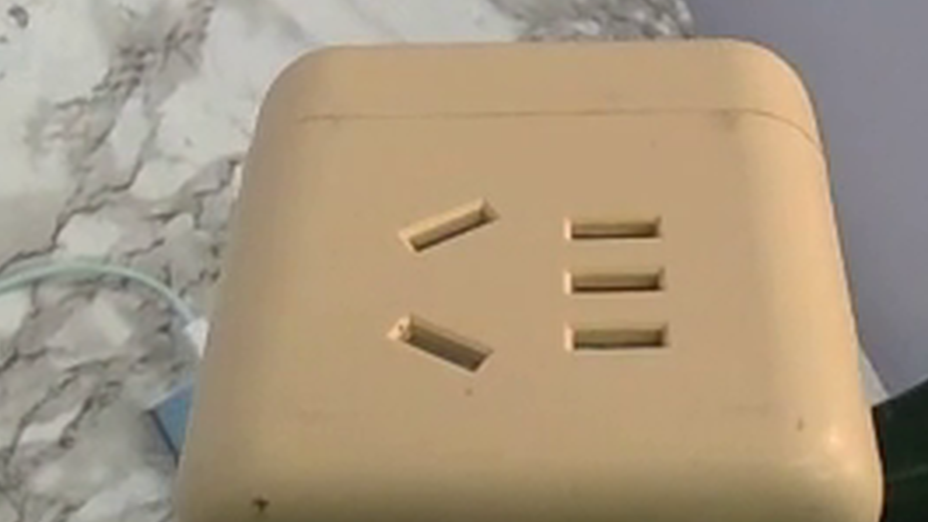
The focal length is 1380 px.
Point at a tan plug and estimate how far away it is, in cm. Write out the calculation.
Position in the image: (530, 467)
Endpoints: (179, 481), (876, 471)
Apparent size = sqrt((876 - 179)^2 + (481 - 471)^2) = 697 px
True size: about 5.4 cm
Distance = focal length * true size / apparent size = 1380 * 5.4 / 697 = 10.7 cm
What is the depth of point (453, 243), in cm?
11.9
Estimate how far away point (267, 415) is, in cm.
10.6
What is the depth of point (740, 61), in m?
0.138
